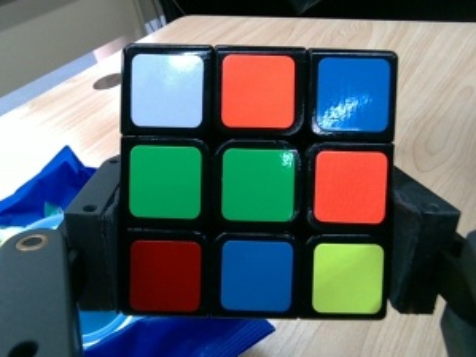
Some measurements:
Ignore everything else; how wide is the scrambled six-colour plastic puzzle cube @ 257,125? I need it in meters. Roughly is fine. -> 0.06 meters.
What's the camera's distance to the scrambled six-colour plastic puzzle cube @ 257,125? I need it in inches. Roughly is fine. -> 3 inches.
